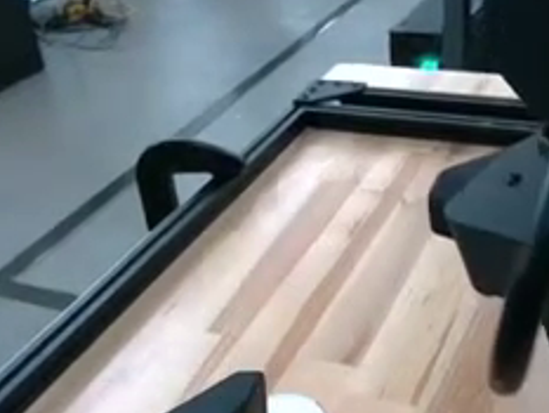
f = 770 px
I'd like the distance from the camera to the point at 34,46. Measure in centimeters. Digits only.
370.0
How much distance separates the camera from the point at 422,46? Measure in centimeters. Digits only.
211.2
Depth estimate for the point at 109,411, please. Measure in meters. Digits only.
0.474
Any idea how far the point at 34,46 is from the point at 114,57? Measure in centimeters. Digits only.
34.0
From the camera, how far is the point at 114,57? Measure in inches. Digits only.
148.8
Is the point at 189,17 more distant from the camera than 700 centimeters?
No.
